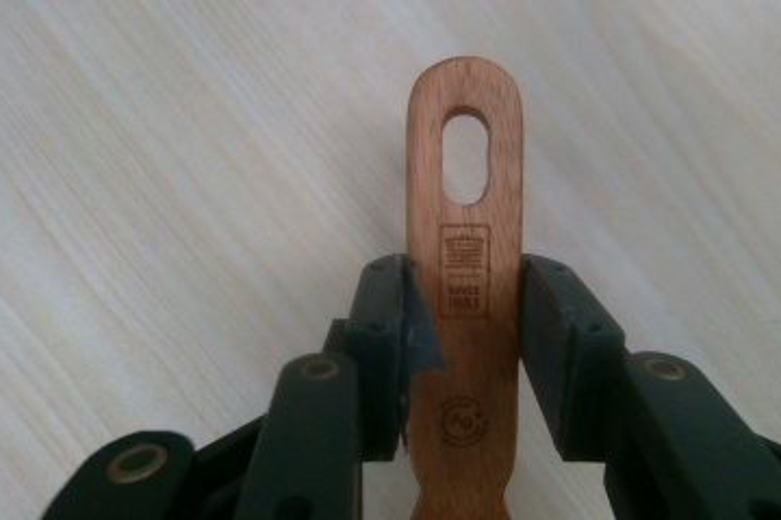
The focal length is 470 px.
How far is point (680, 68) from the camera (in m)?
0.149
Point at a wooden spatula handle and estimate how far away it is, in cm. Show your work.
Position in the image: (465, 237)
Edges: (421, 289), (517, 289)
Size in the image = 517 - 421 = 96 px
True size: about 1.9 cm
Distance from the camera = focal length * true size / size in the image = 470 * 1.9 / 96 = 9.3 cm
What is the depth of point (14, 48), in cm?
13.7
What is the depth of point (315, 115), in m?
0.141
